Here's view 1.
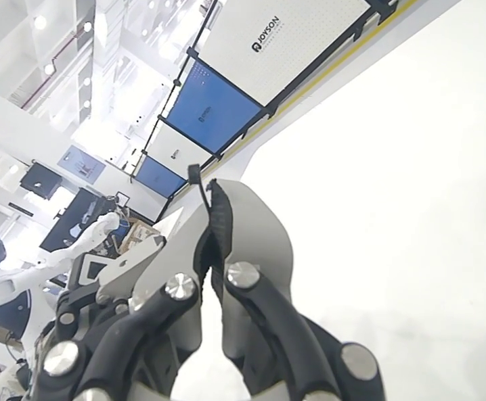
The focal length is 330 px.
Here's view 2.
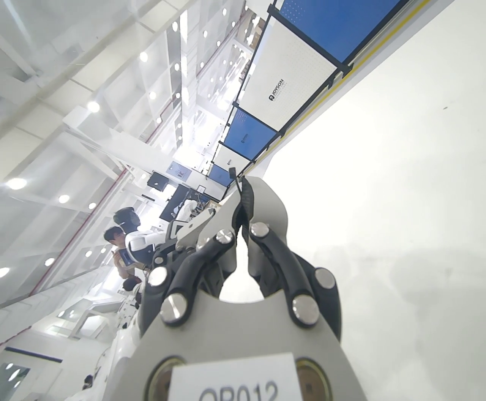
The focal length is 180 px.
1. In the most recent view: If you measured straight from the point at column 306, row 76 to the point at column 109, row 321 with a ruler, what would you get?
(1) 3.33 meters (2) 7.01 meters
2
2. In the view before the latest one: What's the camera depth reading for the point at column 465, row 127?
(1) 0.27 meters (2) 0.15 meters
1
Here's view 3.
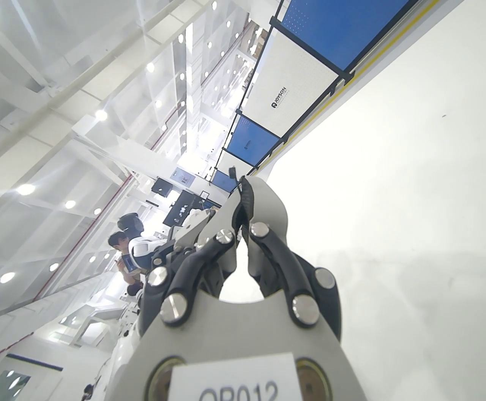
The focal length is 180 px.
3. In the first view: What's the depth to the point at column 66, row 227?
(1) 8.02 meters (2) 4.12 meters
2
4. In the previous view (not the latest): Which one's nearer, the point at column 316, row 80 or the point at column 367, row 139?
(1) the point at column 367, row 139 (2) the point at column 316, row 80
1
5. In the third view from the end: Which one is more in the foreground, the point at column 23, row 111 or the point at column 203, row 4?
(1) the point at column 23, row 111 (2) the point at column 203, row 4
1
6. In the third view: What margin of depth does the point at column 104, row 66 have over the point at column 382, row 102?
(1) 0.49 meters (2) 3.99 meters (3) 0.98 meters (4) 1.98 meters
2
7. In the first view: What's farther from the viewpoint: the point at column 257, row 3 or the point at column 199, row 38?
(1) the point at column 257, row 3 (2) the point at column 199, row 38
2
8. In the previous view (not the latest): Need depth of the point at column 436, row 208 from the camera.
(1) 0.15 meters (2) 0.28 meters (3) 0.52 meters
1
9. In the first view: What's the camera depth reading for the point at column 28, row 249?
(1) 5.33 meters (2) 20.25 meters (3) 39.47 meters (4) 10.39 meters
1
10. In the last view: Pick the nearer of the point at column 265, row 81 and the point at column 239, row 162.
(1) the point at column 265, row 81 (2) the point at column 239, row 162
1
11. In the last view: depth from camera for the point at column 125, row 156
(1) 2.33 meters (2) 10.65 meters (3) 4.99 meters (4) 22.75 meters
3
